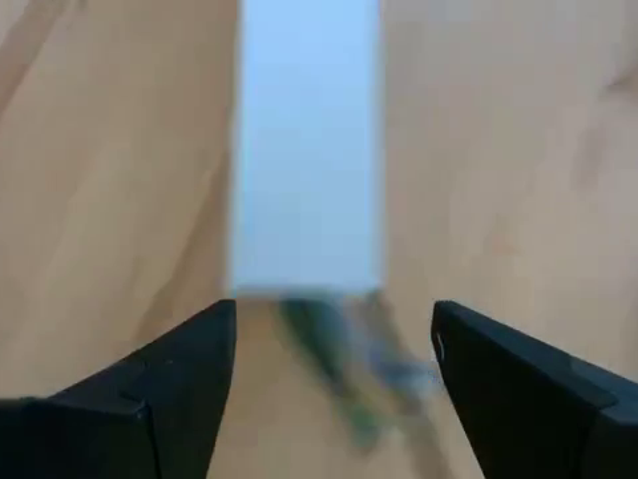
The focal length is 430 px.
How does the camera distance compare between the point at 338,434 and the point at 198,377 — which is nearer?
the point at 198,377

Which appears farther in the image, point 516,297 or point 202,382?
point 516,297

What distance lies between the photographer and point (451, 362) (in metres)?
0.09

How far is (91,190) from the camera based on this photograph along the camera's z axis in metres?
0.17

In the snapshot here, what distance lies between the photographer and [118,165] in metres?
0.18

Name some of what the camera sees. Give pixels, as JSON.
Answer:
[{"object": "cables", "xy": [352, 366]}]

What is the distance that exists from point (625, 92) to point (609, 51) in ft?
0.08

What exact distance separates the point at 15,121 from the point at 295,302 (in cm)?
14.3

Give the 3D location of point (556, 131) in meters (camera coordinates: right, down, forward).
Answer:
(0.125, -0.057, 0.239)

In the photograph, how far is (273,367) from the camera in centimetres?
18.1

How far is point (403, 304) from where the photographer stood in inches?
7.87

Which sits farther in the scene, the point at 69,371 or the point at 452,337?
the point at 69,371

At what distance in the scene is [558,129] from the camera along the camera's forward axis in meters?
0.24

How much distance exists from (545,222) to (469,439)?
173 mm

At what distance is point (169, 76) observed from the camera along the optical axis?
7.59 inches

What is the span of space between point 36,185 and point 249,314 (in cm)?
10.4

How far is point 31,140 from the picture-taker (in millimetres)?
172

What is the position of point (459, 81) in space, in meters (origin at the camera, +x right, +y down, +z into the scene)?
(0.072, -0.082, 0.230)
